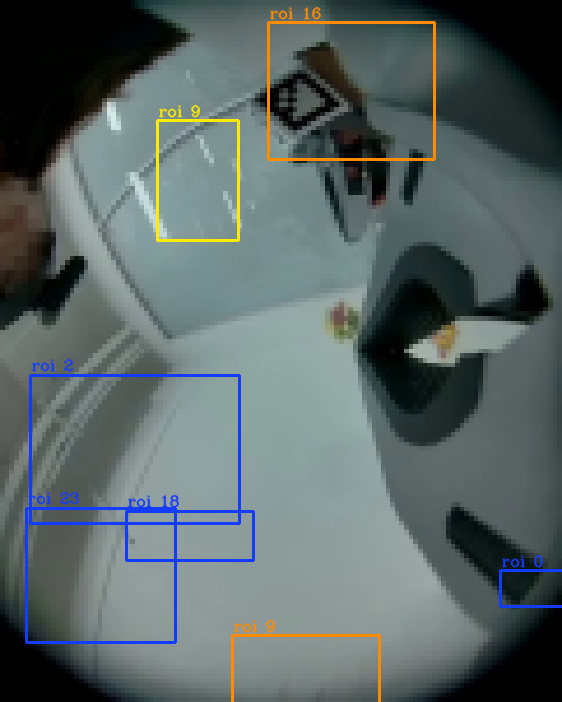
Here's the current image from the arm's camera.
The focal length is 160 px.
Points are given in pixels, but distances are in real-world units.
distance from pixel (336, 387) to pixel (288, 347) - 45.6 centimetres.
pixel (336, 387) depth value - 74.2 centimetres.
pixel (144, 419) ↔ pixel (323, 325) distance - 149.0 centimetres.
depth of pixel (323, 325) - 96.8 centimetres.
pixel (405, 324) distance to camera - 7.6 centimetres.
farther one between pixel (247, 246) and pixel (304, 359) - Pixel (304, 359).
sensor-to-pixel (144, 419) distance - 102.7 centimetres.
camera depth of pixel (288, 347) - 109.6 centimetres.
